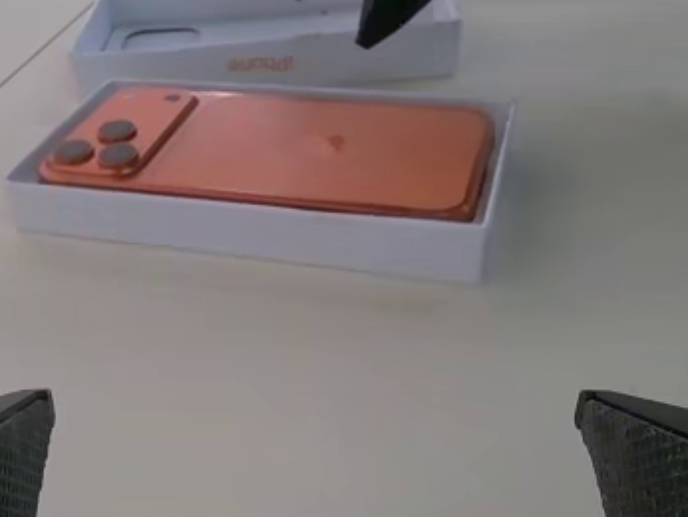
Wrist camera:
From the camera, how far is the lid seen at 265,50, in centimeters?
about 37.6 centimeters

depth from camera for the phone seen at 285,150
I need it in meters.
about 0.282 meters

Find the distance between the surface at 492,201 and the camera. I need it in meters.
about 0.251 meters

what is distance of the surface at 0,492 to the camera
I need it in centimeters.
about 7.7 centimeters

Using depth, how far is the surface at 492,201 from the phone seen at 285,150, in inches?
about 3.0 inches

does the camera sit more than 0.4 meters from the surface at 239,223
no

